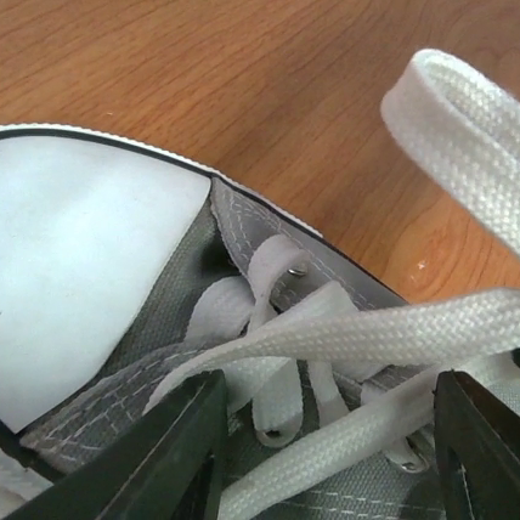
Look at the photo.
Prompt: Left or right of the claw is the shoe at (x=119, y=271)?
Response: left

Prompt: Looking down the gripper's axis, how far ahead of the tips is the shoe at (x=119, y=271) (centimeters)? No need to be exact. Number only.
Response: 3

